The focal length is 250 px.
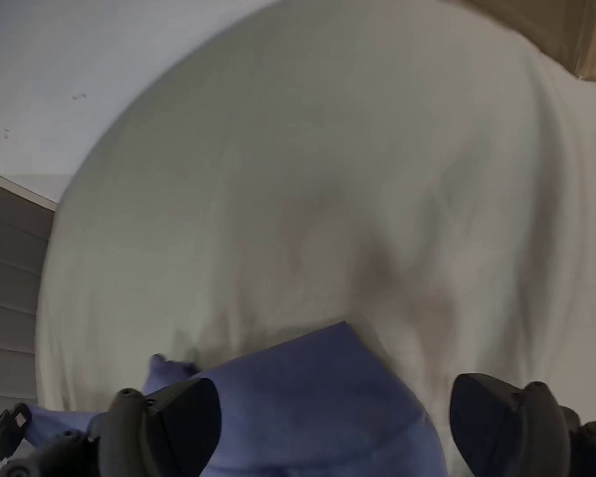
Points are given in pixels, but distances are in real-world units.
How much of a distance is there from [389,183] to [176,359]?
189 mm

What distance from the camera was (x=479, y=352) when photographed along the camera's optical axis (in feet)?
0.28

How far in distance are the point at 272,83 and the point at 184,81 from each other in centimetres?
25.3

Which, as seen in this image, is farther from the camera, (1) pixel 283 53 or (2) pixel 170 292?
(1) pixel 283 53

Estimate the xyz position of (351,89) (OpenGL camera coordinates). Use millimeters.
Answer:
(39, 121, -180)

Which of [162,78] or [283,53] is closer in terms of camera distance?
[283,53]

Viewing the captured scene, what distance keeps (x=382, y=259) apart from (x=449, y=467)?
4.45 inches

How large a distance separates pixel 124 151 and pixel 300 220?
1.372 ft

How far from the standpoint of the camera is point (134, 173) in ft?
1.01

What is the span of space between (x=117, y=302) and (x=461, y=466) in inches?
12.48

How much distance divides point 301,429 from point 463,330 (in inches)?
3.72

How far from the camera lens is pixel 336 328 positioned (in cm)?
11.8

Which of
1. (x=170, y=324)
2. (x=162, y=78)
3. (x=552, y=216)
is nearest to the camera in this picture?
(x=552, y=216)

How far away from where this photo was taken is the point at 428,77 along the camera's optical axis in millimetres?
154

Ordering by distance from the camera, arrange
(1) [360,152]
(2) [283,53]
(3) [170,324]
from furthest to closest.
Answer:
(2) [283,53] → (3) [170,324] → (1) [360,152]

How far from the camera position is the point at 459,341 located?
0.302 ft

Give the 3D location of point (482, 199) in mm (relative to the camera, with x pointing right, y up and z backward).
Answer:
(96, 23, -109)

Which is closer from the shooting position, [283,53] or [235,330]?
[235,330]

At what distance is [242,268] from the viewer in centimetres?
16.0

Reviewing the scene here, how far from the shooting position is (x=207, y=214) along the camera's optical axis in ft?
0.64

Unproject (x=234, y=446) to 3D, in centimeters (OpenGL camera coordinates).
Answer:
(-4.4, -12.5, -11.7)

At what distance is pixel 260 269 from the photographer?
15.3 cm

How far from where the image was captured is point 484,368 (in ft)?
0.27
